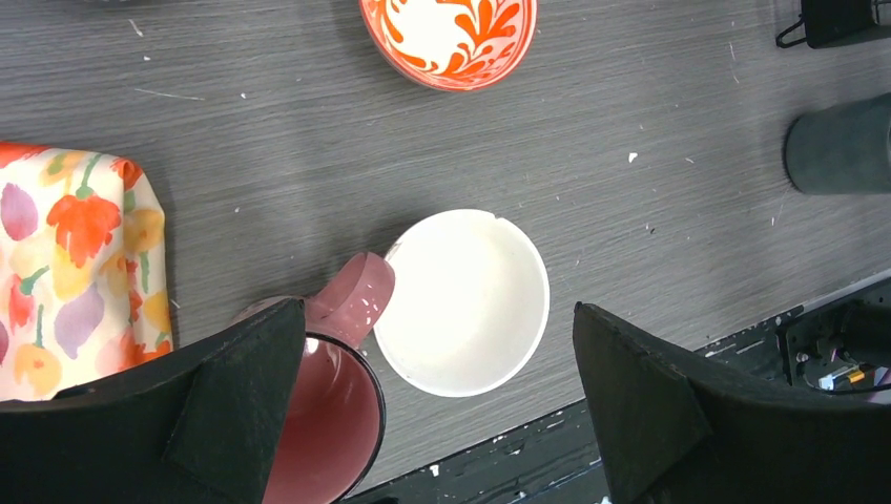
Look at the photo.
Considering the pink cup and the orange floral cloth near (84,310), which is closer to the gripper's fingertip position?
The pink cup.
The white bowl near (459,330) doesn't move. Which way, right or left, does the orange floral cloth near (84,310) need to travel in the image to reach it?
Right.
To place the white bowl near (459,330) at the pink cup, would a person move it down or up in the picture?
Down.
